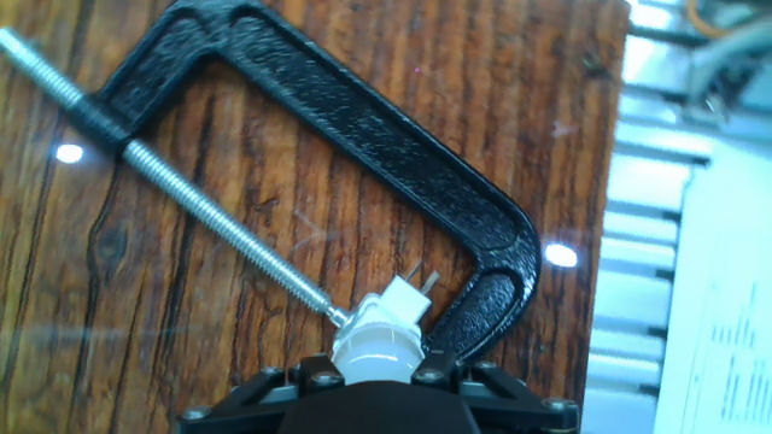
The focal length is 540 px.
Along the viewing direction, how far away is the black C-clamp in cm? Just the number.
34.4
